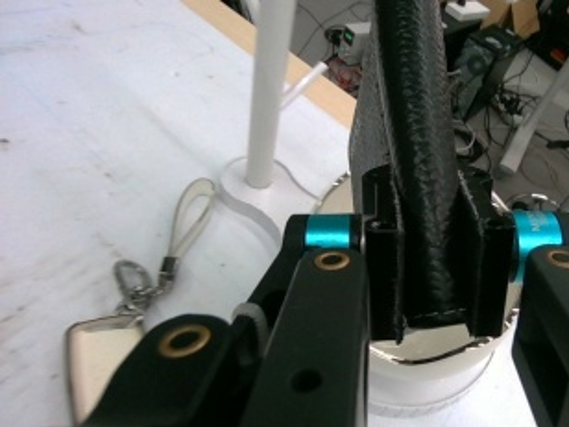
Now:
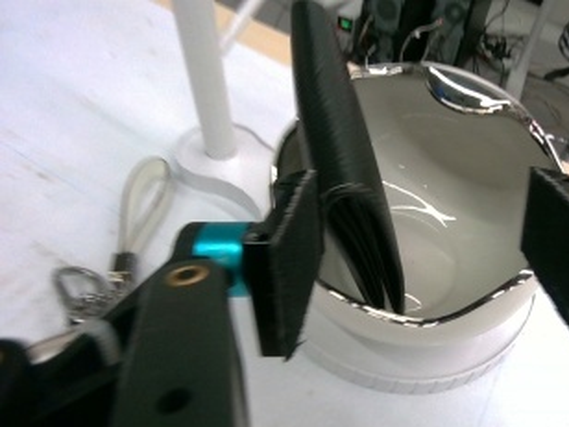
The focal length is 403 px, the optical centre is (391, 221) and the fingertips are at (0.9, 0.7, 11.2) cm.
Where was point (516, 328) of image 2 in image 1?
[473, 376]
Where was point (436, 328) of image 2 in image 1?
[413, 367]
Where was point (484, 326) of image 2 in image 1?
[450, 371]
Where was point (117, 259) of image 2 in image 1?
[164, 260]
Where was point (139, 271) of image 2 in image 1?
[179, 273]
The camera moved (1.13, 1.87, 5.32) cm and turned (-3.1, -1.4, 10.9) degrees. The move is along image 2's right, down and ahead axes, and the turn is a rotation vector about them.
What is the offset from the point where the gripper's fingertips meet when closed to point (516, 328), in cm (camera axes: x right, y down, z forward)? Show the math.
In image 1: (473, 376)
Lens distortion: small
Without the rotation = (473, 376) rotated by (3.1, 1.4, -10.9) degrees = (507, 334)
Parallax in x = 507 - 516 = -9 px, too small to triangulate
Estimated depth ≈ 22.6 cm
Right of the camera = (x - centre x) · depth / focal length = (516 - 391) · 22.6 / 403 = 7.0 cm
Down from the camera = (y - centre y) · depth / focal length = (328 - 221) · 22.6 / 403 = 6.0 cm
From the fingertips = (right, down, depth) - fingertips = (7.0, 6.0, 22.6) - (0.9, 0.7, 11.2) = (6.1, 5.3, 11.4) cm
Between the fingers? no
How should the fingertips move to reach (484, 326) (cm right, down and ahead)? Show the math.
In image 1: (450, 371)
Lens distortion: small
Without the rotation = (450, 371) rotated by (3.1, 1.4, -10.9) degrees = (484, 333)
Parallax in y = 333 - 326 = 7 px, too small to triangulate
Estimated depth ≈ 15.8 cm
Right of the camera = (x - centre x) · depth / focal length = (484 - 391) · 15.8 / 403 = 3.6 cm
Down from the camera = (y - centre y) · depth / focal length = (326 - 221) · 15.8 / 403 = 4.1 cm
From the fingertips = (right, down, depth) - fingertips = (3.6, 4.1, 15.8) - (0.9, 0.7, 11.2) = (2.7, 3.4, 4.6) cm
Between the fingers? no
